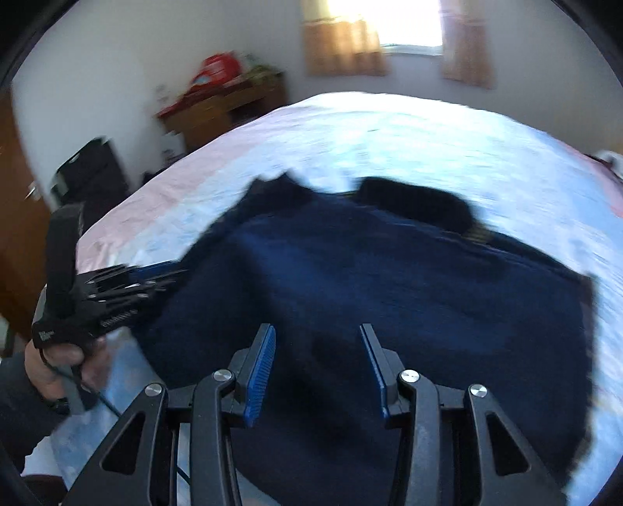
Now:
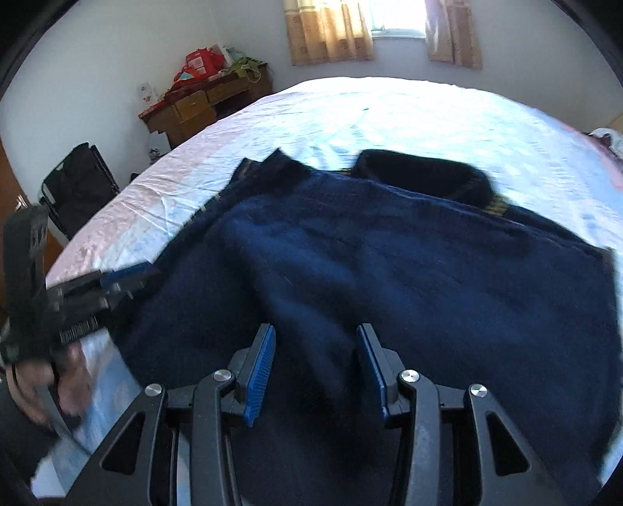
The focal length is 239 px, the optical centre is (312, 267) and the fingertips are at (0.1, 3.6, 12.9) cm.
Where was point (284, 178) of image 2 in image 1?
[291, 200]
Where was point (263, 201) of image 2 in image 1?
[272, 218]
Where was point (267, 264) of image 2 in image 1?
[274, 274]
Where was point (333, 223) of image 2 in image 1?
[332, 242]
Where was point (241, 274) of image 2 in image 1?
[252, 281]
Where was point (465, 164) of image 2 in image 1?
[454, 194]
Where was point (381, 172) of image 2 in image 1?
[378, 197]
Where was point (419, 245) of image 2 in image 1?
[406, 265]
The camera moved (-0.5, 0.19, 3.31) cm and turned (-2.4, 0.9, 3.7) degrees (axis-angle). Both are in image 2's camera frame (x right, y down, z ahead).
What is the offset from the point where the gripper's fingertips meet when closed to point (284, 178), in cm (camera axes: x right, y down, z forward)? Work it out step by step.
Match in image 1: (291, 200)
Lens distortion: too large to triangulate
Depth by eye: about 22.7 cm
Right of the camera: about -2.8 cm
Down from the camera: about -8.9 cm
From the fingertips = (right, down, depth) - fingertips = (-2.8, -8.9, 22.7) - (0.1, 3.6, 12.9) = (-2.9, -12.5, 9.8) cm
Between the fingers? no
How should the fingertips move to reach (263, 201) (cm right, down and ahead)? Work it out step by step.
Match in image 1: (272, 218)
Lens distortion: small
With the camera's turn undone = (272, 218) rotated by (2.4, -0.9, -3.7) degrees = (264, 210)
Shift in y = 210 - 201 = 9 px, too small to triangulate
Depth by eye: about 21.9 cm
Right of the camera: about -4.7 cm
Down from the camera: about -6.3 cm
From the fingertips = (right, down, depth) - fingertips = (-4.7, -6.3, 21.9) - (0.1, 3.6, 12.9) = (-4.8, -9.9, 9.0) cm
Between the fingers? no
